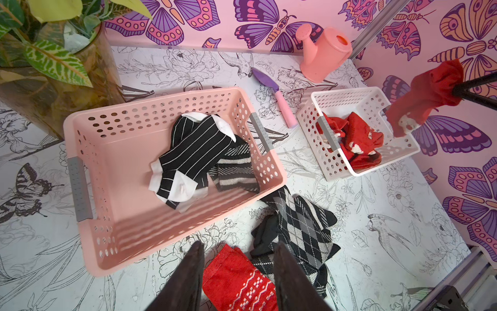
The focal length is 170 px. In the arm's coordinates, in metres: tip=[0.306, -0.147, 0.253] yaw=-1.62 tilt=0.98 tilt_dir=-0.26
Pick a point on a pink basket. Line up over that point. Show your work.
Pink basket: at (118, 137)
Where the gripper would land: (198, 249)
Error right in the image ≈ -0.165 m
Error up in the image ≈ 0.173 m
Image right, in the arm's axes = (cos(yaw), sin(yaw)) = (cos(-1.62), sin(-1.62)) = (-0.049, -0.999)
Image up, in the arm's axes = (-sin(yaw), cos(yaw)) = (0.999, -0.049)
Move = error right × image right + error up × image up = -0.165 × (-0.049, -0.999) + 0.173 × (0.999, -0.049) = (0.181, 0.156) m
Goal = tip + move = (0.306, -0.147) + (0.181, 0.156) = (0.487, 0.009) m
Length of the move = √(0.181² + 0.156²) = 0.239 m
Lined up before moving (within 0.02 m)? 0.239 ≥ 0.02, so no
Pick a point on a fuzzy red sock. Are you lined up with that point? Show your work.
Fuzzy red sock: at (432, 85)
Where the gripper would land: (198, 249)
Error right in the image ≈ 0.349 m
Error up in the image ≈ 0.233 m
Image right, in the arm's axes = (cos(yaw), sin(yaw)) = (cos(-1.62), sin(-1.62)) = (-0.049, -0.999)
Image up, in the arm's axes = (-sin(yaw), cos(yaw)) = (0.999, -0.049)
Move = error right × image right + error up × image up = 0.349 × (-0.049, -0.999) + 0.233 × (0.999, -0.049) = (0.216, -0.360) m
Goal = tip + move = (0.306, -0.147) + (0.216, -0.360) = (0.522, -0.507) m
Length of the move = √(0.216² + (-0.360)²) = 0.420 m
Lined up (within 0.02 m)? 0.420 ≥ 0.02, so no
